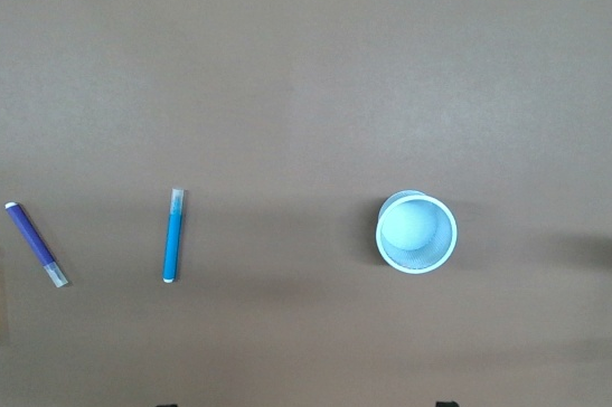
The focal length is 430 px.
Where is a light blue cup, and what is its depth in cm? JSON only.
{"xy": [415, 226], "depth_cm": 56.7}
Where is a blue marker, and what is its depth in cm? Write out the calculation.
Position in the image: (29, 234)
Opposite edges: (10, 202), (62, 285)
Apparent size = sqrt((62 - 10)**2 + (285 - 202)**2) = 98 px
Physical size ~ 13.2 cm
Depth = focal length * physical size / apparent size = 430 * 13.2 / 98 = 57.9 cm
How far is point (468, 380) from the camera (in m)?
0.62
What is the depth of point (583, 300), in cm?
58.6
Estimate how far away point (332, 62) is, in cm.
53.8
